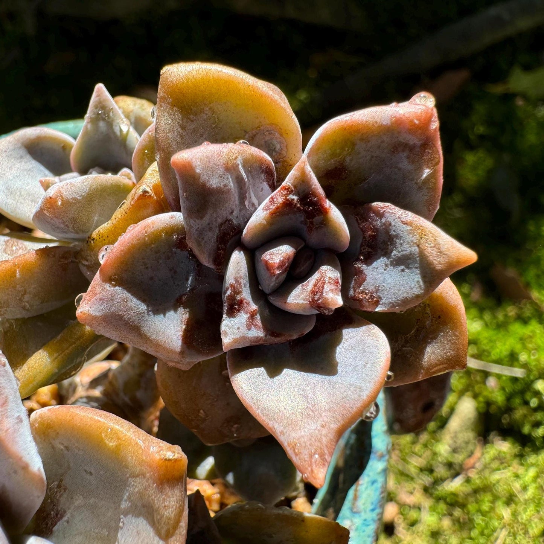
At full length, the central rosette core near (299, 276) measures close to 1.6 centimeters.
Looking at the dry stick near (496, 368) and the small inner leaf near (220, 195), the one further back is the dry stick.
